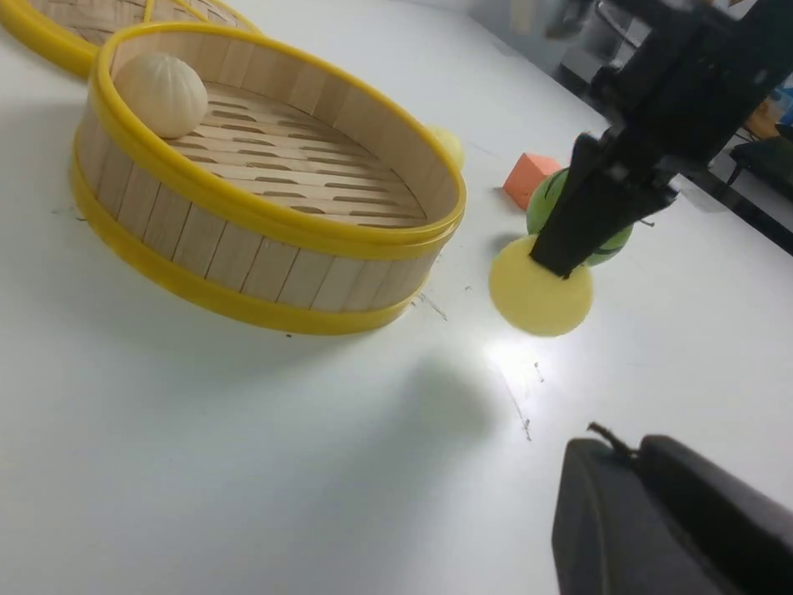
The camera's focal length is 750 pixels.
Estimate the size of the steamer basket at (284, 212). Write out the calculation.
Physical size ≈ 19.9 cm
Edge pixels: (87, 108), (435, 257)
Size in the image = √((435 − 87)² + (257 − 108)²) = 379 px
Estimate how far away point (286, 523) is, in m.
0.297
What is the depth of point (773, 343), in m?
0.655
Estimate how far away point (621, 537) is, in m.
0.089
